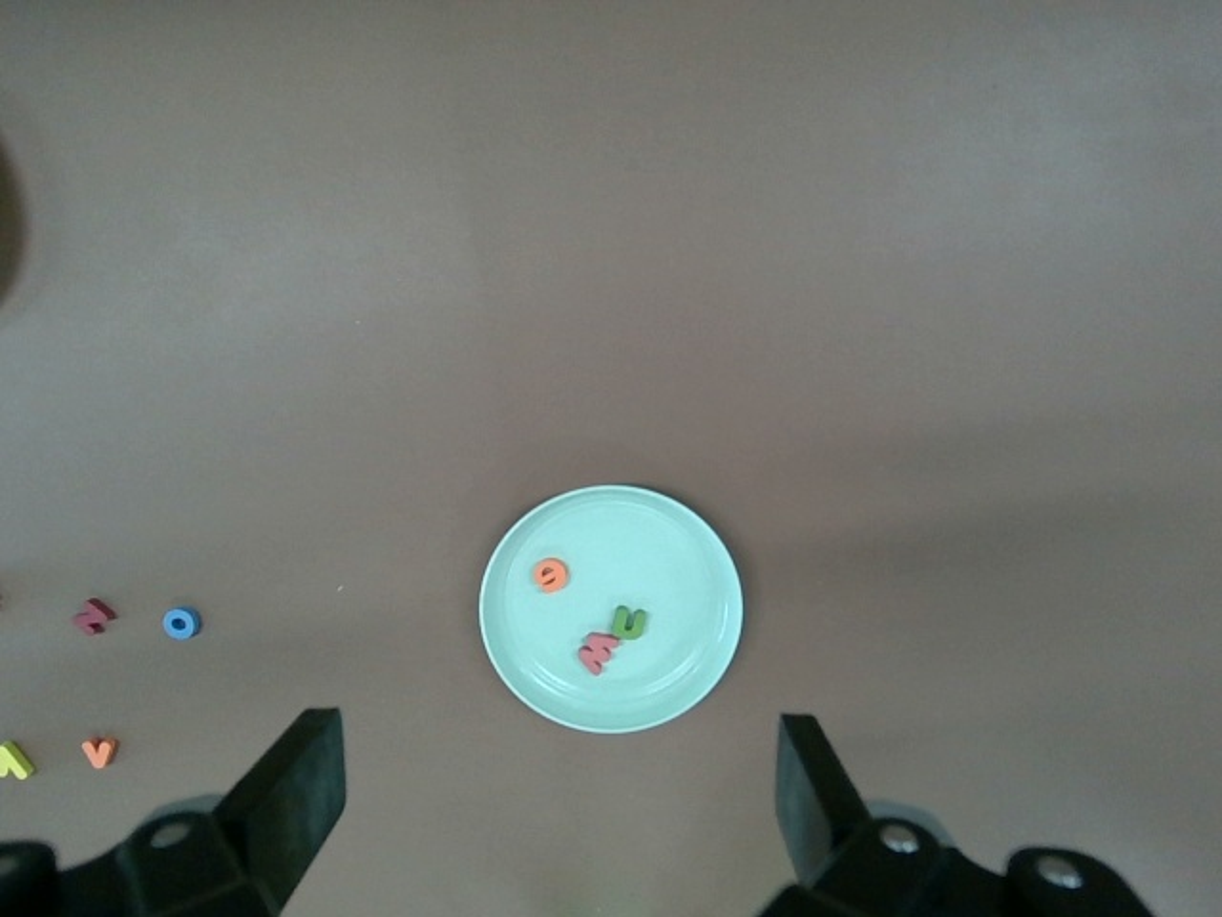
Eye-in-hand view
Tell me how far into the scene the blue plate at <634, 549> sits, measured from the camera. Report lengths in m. 0.567 metres
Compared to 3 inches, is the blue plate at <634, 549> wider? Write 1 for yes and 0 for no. 1
